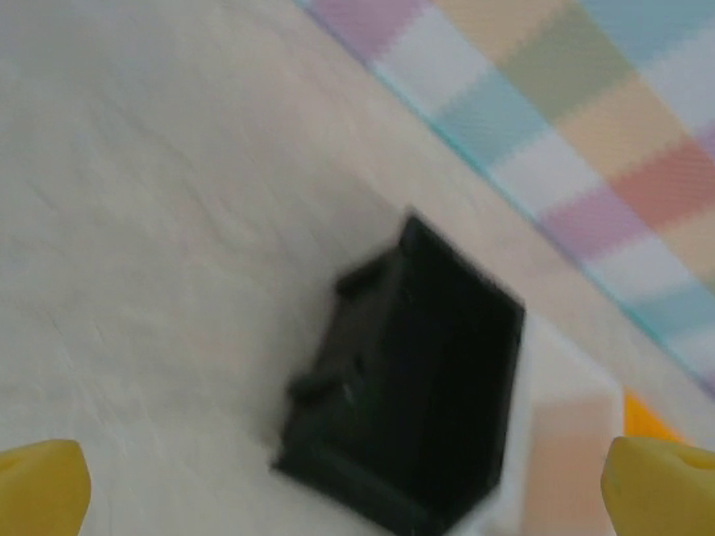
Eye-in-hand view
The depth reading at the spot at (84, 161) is 0.310 m.
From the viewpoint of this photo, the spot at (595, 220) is 0.592 m away.
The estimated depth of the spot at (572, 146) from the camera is 0.536 m.
